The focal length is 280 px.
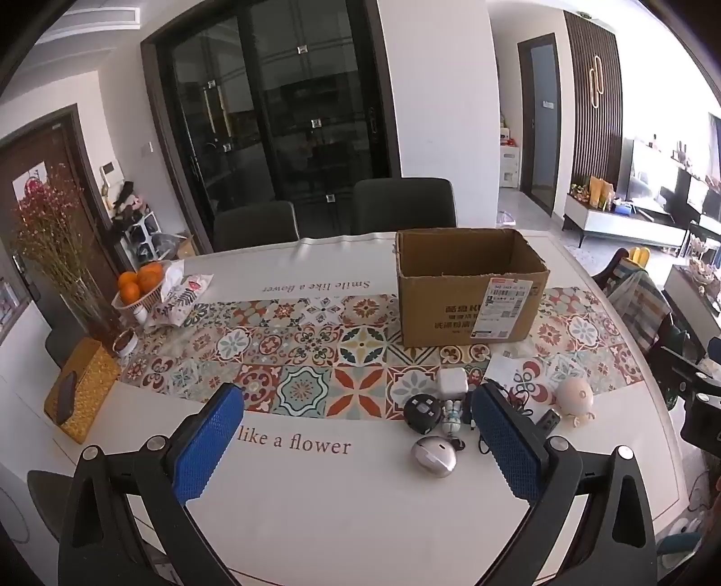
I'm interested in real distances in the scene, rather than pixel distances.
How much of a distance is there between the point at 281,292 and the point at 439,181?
66.1 cm

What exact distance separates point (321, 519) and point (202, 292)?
0.658 meters

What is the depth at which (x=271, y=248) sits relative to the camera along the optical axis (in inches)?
33.66

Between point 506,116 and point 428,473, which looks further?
point 506,116

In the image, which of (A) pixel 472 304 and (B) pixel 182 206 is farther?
(B) pixel 182 206

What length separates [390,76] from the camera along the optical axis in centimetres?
106.8

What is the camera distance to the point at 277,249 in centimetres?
84.4

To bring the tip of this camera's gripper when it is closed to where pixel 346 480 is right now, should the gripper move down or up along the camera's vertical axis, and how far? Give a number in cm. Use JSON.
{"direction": "down", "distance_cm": 19.5}

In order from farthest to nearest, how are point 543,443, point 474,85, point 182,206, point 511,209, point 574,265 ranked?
point 511,209
point 182,206
point 474,85
point 574,265
point 543,443

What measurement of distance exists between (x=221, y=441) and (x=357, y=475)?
296 millimetres

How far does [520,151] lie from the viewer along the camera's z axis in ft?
9.144

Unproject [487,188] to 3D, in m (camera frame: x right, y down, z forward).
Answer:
(0.780, -0.711, 1.428)

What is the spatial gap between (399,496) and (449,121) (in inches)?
63.35

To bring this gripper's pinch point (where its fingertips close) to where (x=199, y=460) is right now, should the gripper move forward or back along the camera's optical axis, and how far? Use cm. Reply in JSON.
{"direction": "back", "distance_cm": 6.3}

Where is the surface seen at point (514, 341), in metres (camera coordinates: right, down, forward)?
(0.278, 0.063, 0.433)

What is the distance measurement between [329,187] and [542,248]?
1354 mm

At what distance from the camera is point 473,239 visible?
1.527 ft

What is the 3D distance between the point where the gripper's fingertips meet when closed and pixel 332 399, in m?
0.311

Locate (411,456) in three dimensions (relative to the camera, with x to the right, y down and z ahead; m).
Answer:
(0.072, 0.202, 0.328)

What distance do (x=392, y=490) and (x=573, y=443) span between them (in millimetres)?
274

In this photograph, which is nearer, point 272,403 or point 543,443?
point 543,443

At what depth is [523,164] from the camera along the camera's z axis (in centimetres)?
284.5

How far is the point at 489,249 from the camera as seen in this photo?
471 mm

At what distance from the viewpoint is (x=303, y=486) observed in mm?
313

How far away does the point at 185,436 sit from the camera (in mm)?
68

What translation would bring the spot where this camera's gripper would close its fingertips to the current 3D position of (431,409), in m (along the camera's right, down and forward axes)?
(0.101, 0.107, 0.221)

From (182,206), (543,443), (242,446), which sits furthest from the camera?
(182,206)
